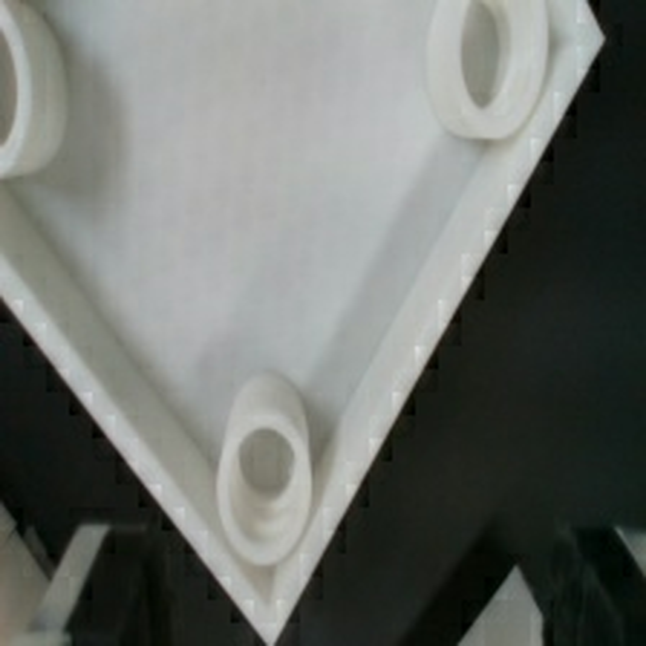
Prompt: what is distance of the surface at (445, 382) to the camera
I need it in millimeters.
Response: roughly 189mm

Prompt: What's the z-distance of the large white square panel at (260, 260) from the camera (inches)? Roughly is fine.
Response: roughly 7in

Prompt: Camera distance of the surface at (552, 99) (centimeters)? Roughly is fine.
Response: roughly 15cm

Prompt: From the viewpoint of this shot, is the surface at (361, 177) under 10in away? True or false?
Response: true

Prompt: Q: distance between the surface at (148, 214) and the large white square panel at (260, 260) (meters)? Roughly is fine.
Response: roughly 0.04m

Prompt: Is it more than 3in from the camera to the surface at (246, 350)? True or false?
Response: true

